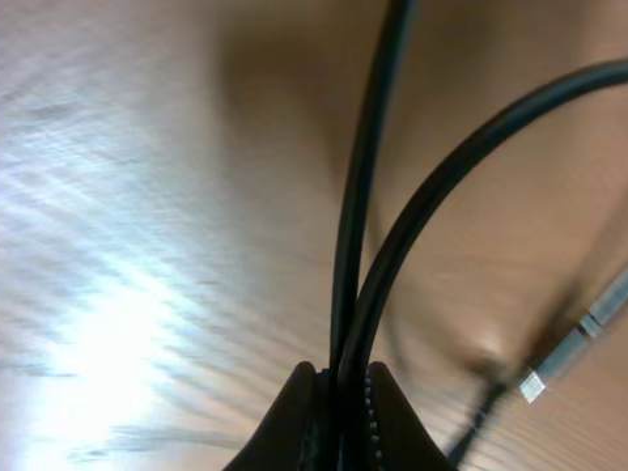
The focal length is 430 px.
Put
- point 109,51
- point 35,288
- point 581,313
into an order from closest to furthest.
1. point 109,51
2. point 35,288
3. point 581,313

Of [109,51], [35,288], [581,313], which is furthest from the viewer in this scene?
[581,313]

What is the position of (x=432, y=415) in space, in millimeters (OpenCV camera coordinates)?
(52, 78, 181)

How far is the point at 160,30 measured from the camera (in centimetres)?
10.3

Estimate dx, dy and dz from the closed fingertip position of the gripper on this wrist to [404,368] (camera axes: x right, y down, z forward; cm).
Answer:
(3.1, 1.9, 7.0)

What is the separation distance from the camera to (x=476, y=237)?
0.471 feet

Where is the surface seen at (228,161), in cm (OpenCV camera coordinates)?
(-2.3, -2.0, 11.9)

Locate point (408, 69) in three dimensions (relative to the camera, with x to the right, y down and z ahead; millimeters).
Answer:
(26, -46, 116)

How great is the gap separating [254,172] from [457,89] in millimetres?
63

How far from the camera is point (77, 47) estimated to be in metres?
0.10

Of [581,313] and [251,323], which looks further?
[581,313]

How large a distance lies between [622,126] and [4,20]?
0.17m

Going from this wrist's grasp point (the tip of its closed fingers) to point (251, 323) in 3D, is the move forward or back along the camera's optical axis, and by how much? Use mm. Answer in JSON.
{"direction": "forward", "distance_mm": 49}

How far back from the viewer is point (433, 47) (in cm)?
11.4

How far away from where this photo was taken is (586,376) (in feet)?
0.62

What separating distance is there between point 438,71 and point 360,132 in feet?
0.09

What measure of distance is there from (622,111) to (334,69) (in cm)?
9.7

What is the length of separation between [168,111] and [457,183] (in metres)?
0.09

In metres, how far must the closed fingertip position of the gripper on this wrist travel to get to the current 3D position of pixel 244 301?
0.05

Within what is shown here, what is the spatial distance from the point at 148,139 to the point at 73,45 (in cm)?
2.6

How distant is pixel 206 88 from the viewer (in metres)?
0.11

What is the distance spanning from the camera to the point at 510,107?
12.3cm

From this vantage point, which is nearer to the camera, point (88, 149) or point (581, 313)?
point (88, 149)

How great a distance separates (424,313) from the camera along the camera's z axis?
0.15m

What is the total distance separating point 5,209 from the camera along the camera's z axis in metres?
0.12

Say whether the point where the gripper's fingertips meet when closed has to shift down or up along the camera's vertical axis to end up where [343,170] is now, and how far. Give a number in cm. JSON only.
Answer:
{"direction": "up", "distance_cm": 5.3}
